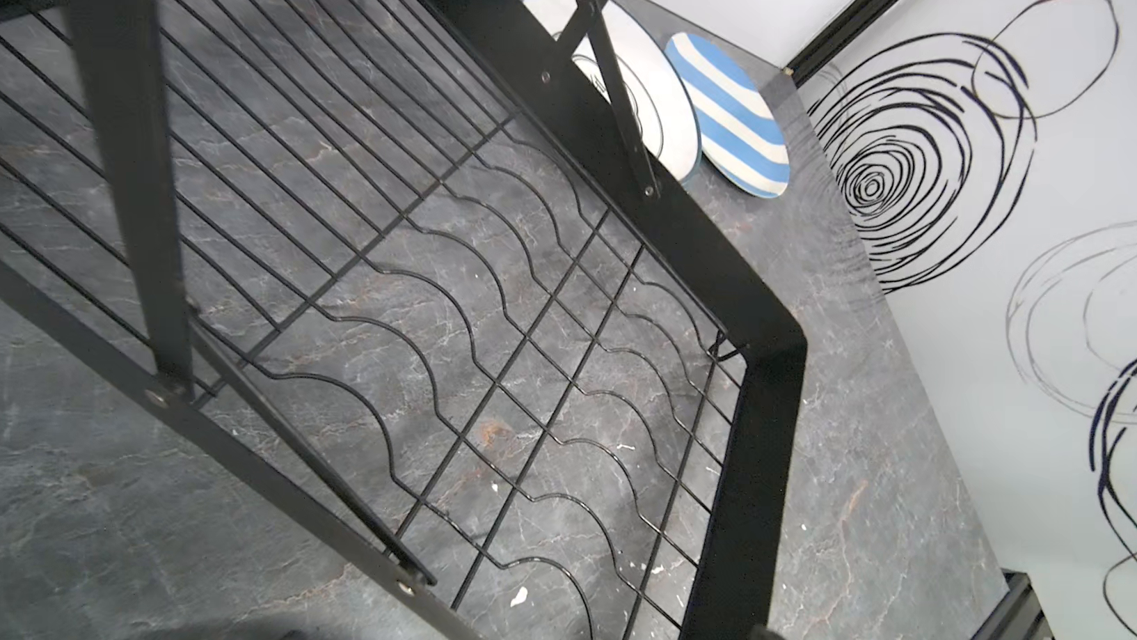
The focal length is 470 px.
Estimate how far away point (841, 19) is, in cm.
67.4
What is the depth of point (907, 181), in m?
0.649
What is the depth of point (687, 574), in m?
0.294
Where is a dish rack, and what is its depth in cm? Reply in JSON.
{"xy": [289, 179], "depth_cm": 23.5}
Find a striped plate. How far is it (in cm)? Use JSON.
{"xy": [740, 129], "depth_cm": 54.1}
